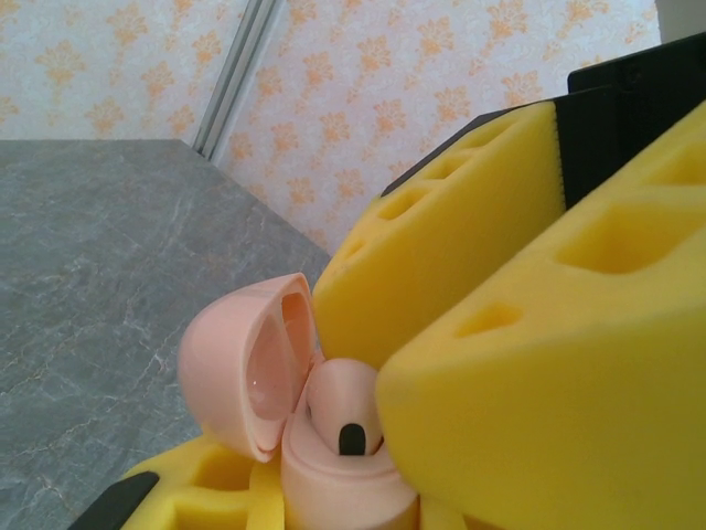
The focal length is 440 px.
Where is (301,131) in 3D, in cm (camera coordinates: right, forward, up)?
(-7.7, 72.6, 22.4)

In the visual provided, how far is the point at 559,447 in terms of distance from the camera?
37mm

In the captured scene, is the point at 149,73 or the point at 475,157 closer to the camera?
the point at 475,157

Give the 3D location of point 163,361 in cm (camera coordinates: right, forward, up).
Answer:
(-15.8, 37.2, -8.2)

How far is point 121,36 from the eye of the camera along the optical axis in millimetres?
547

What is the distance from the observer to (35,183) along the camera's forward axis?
469mm

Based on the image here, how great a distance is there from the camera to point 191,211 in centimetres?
58.6

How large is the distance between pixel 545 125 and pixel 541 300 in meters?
0.06

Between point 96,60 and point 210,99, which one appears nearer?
point 96,60

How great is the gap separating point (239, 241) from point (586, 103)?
538 mm

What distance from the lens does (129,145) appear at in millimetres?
643

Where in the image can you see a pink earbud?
(340, 403)

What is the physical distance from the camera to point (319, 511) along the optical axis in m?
0.05

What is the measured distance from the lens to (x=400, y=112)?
65.2 centimetres

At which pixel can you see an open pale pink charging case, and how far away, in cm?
[332,480], 5.4 cm

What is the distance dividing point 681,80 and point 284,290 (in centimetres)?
8.5

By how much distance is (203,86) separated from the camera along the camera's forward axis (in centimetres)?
71.7

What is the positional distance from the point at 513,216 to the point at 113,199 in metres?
0.54

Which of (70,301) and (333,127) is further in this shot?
(333,127)
